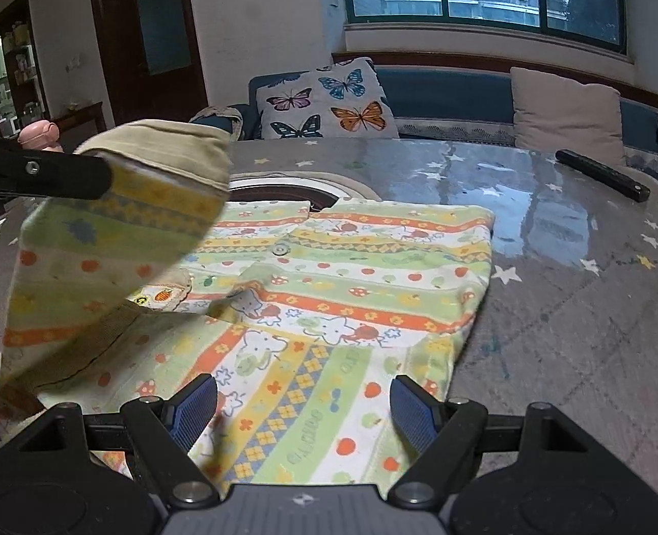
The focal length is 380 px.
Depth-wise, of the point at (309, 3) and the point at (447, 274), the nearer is the point at (447, 274).
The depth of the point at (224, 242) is 0.332 meters.
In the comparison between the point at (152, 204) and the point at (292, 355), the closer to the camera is the point at (152, 204).
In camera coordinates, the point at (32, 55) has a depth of 2.351 meters.
